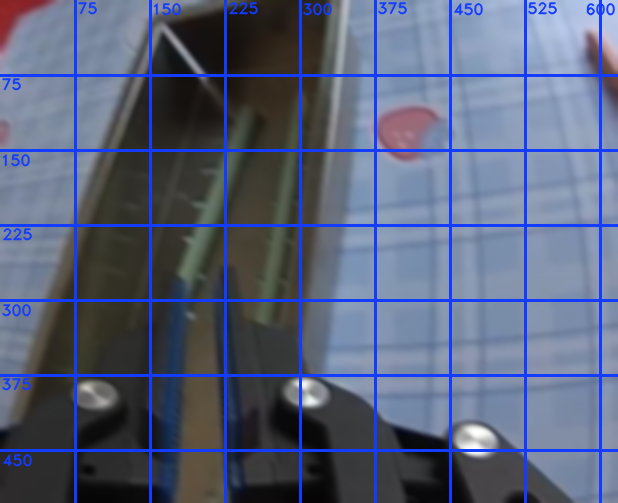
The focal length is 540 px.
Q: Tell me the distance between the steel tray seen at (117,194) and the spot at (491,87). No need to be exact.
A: 15 cm
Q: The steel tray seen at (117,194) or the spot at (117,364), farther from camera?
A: the steel tray seen at (117,194)
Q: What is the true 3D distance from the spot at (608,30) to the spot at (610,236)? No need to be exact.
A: 9 cm
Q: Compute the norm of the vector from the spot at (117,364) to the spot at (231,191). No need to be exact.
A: 13 cm
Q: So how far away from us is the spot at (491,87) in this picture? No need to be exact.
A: 19 cm
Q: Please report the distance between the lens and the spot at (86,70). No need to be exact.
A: 30 cm
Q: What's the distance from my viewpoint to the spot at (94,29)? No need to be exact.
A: 31 cm
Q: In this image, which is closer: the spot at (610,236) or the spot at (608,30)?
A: the spot at (610,236)
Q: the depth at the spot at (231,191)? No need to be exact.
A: 22 cm
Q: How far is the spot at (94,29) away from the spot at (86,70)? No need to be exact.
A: 4 cm
